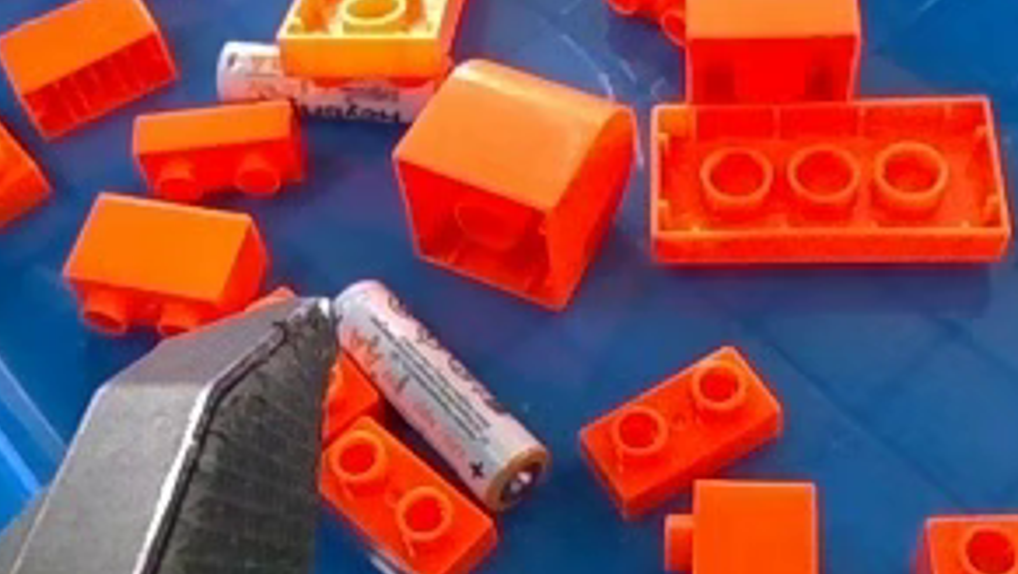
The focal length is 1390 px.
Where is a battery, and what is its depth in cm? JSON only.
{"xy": [439, 400], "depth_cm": 20.7}
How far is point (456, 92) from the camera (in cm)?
22.3
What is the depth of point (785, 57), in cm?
23.0
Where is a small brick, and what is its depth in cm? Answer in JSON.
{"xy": [407, 498], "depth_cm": 19.9}
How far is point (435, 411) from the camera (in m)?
0.21
